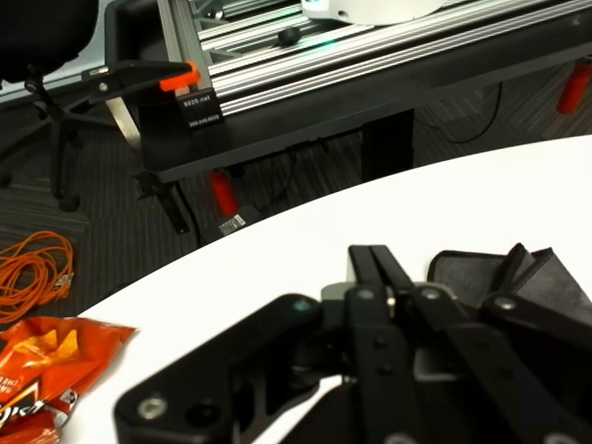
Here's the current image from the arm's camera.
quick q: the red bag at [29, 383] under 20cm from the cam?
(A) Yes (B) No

B

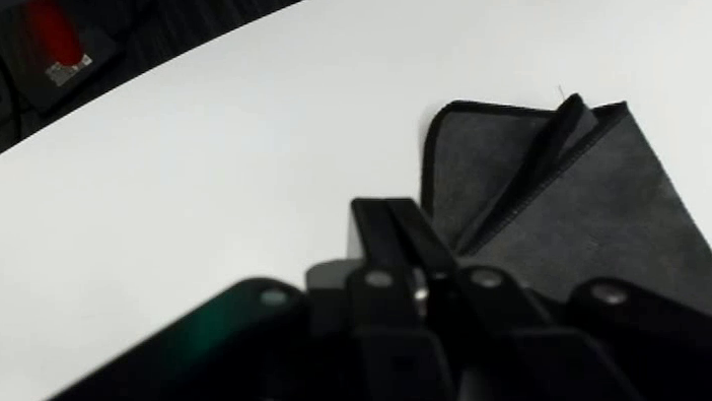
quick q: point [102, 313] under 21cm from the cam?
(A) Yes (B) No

B

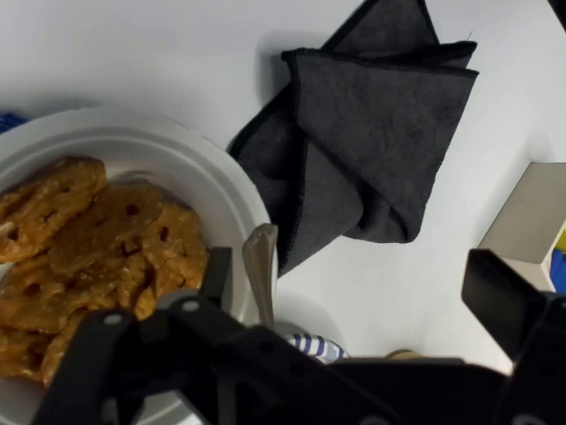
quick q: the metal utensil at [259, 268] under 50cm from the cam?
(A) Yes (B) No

A

